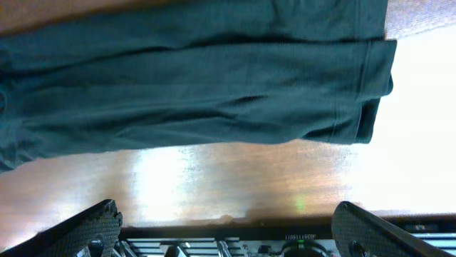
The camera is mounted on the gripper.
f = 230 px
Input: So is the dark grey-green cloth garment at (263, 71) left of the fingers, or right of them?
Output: right
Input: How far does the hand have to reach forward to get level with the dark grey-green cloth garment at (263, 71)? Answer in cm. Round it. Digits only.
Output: 16
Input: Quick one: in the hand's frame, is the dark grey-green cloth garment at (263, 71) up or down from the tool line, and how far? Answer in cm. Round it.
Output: up by 3
